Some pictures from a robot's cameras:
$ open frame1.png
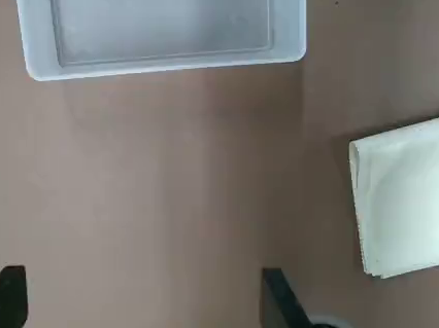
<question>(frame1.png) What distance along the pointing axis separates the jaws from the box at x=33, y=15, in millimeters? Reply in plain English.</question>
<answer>The approach depth from the fingertips to the box at x=33, y=15 is about 350 mm.</answer>
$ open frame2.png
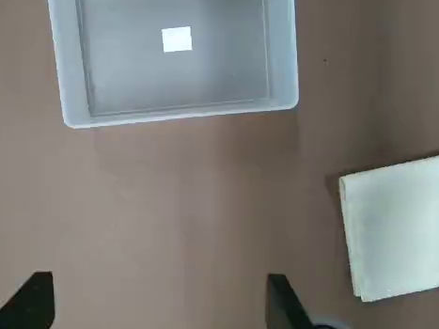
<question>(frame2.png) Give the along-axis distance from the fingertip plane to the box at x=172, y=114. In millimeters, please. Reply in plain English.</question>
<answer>Counting only the direction the gripper points, the box at x=172, y=114 is ahead of the jaw tips by 396 mm.</answer>
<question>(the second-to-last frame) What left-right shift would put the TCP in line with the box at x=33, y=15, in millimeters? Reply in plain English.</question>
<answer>Centering the tool tip on the box at x=33, y=15 calls for a sideways translation of 161 mm to the left.</answer>
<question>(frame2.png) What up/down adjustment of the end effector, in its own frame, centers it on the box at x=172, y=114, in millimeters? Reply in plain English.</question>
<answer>In the wrist camera image, the vertical offset of the box at x=172, y=114 from the gripper's pointing line is 71 mm up.</answer>
